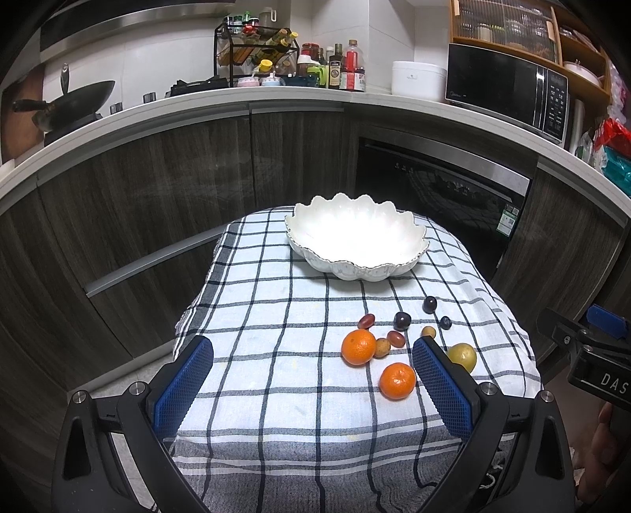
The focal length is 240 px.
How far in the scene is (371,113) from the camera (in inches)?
26.92

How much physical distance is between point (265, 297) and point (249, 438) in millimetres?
227

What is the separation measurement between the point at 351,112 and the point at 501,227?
627mm

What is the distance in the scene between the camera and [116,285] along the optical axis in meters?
0.513

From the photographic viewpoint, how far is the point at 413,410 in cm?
23.6

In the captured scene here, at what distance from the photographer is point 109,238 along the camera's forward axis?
45.1 cm

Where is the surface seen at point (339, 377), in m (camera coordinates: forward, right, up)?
(0.279, 0.034, -0.136)

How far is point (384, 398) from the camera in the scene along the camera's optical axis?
25.2 cm

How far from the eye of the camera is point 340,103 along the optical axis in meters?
0.693

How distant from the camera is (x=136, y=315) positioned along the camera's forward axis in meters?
0.594

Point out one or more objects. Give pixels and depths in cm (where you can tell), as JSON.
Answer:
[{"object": "white scalloped bowl", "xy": [356, 240], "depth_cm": 52.5}, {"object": "blue-checked cloth", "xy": [275, 315], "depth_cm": 36.1}, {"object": "wok", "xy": [75, 102]}, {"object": "spice rack", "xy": [256, 55]}, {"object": "yellow-green fruit", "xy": [462, 356], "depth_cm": 25.3}]

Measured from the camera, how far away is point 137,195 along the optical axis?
460 mm

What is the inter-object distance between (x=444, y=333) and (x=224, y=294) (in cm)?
36.5

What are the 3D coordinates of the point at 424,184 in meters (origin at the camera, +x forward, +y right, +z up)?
(0.661, 0.347, 0.257)

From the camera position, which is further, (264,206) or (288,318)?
(264,206)

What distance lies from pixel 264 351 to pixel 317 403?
3.94 inches

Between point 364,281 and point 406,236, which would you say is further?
point 406,236

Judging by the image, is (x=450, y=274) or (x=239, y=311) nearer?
(x=239, y=311)
